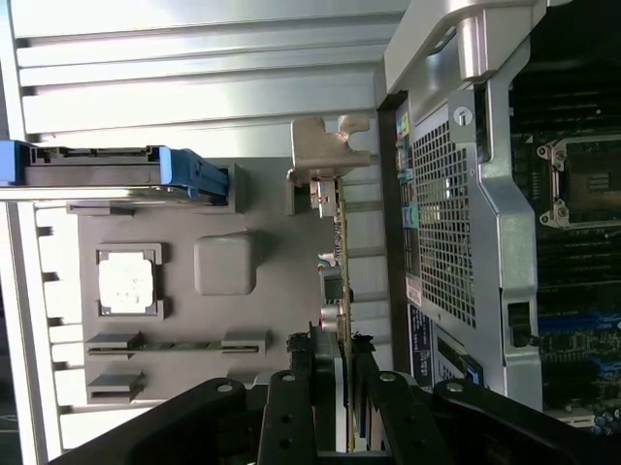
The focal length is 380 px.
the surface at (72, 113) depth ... 32.6cm
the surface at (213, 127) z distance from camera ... 32.7cm
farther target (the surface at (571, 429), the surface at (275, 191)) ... the surface at (275, 191)
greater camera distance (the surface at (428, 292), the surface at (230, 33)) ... the surface at (230, 33)
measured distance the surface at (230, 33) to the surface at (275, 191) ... 14.0cm
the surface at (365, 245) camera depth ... 33.4cm
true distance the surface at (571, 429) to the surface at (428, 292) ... 18.8cm
